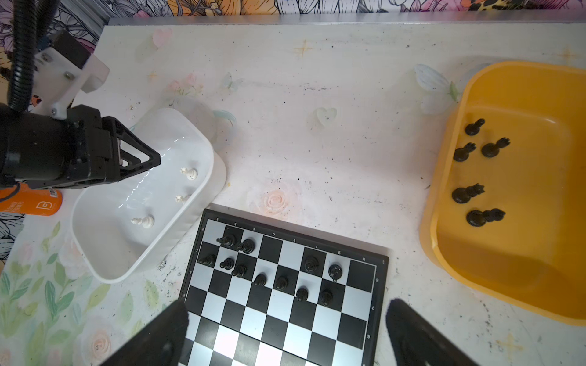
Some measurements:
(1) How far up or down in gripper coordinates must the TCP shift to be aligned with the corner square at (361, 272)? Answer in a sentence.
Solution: The gripper should go 12.0 cm down.
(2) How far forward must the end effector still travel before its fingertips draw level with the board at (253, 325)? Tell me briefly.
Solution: Close to 11.5 cm.
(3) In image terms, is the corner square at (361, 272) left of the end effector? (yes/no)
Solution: no
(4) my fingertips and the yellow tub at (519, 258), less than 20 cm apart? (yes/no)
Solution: no
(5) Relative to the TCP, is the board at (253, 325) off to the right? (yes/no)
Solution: no
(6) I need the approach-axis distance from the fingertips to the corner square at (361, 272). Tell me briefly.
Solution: About 13.4 cm, forward only.
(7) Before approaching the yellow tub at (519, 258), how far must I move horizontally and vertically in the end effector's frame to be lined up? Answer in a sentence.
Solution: Move 28.6 cm right and 9.0 cm down.
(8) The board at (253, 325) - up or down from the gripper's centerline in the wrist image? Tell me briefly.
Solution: Down, in the camera frame.
